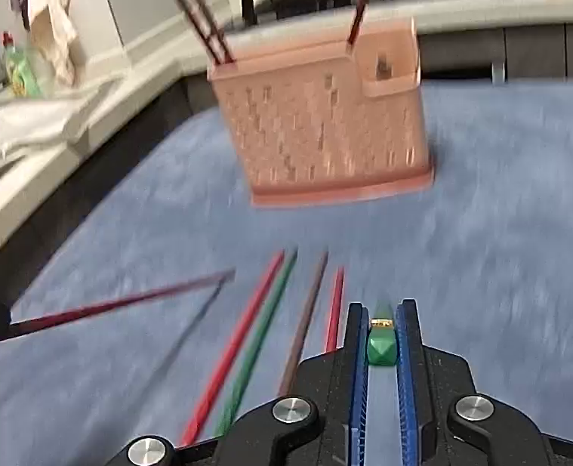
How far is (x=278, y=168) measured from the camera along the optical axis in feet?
1.476

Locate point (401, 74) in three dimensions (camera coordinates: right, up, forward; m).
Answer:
(0.105, 0.150, 0.415)

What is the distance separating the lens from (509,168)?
16.05 inches

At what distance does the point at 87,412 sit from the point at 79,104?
0.698 meters

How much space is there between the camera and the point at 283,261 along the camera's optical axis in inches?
15.77

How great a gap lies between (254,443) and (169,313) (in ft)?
1.101

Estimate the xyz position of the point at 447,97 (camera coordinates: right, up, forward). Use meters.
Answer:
(0.206, 0.178, 0.567)

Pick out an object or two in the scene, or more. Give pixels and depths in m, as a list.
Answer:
- green chopstick (380,346): 0.115 m

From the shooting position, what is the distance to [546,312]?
275 millimetres

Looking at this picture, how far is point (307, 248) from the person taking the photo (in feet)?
1.334

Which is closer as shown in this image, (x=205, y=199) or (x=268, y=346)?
(x=268, y=346)

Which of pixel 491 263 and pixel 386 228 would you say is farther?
pixel 386 228

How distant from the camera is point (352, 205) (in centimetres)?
43.7

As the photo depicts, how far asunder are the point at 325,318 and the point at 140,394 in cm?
15.4

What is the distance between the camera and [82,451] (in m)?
0.298

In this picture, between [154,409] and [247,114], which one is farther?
[247,114]

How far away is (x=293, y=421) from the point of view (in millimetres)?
75

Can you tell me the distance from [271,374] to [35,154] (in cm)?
61.7
